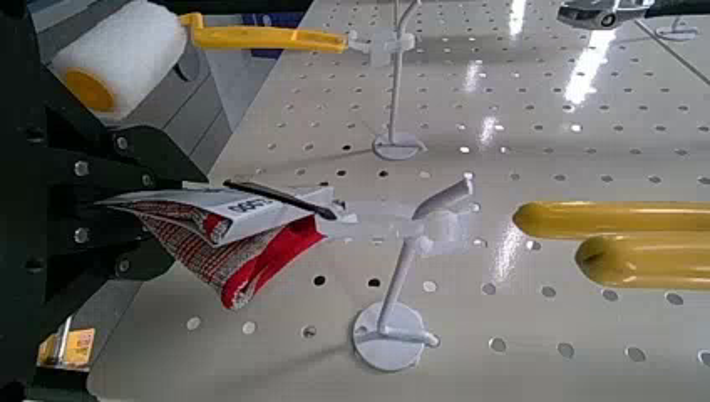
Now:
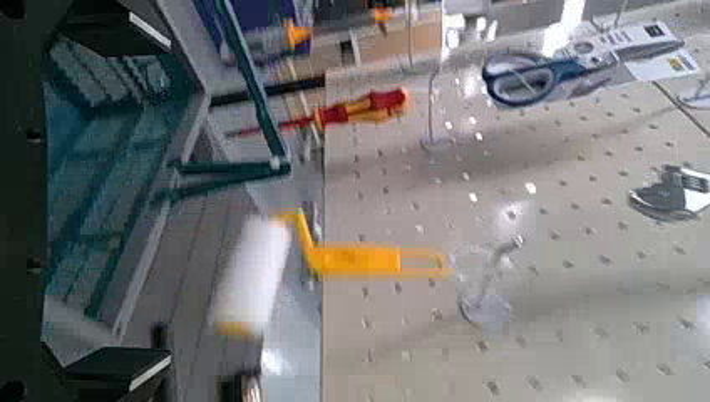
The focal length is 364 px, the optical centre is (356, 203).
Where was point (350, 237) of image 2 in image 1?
[287, 88]
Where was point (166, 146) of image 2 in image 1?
out of view
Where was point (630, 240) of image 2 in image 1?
[570, 116]
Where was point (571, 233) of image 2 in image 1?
[511, 107]
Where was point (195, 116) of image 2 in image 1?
out of view
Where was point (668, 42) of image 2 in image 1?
out of view
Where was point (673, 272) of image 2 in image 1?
[607, 142]
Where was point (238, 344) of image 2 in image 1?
hidden
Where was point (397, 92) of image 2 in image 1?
out of view
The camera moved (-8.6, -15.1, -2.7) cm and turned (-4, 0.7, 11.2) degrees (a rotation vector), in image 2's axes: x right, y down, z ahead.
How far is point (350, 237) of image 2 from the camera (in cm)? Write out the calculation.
In image 1: (287, 88)
Lens distortion: small
Corrected for the turn = (287, 88) rotated by (4, -0.7, -11.2) degrees = (257, 76)
Parallax in y = 76 − 237 = -161 px
Pixels from centre = 76 − 203 = -127 px
Depth = (focal length × move down − pixels from centre × move ahead) ÷ parallax = (364 × (-15.1) − (-127) × (-2.7)) ÷ (-161) = (-5496.4 − 342.9) ÷ (-161) = -5839.3 ÷ (-161) = 36.3 cm
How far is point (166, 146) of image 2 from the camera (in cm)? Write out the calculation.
In image 1: out of view, so can't triangulate
Estimated depth ≈ 35.8 cm
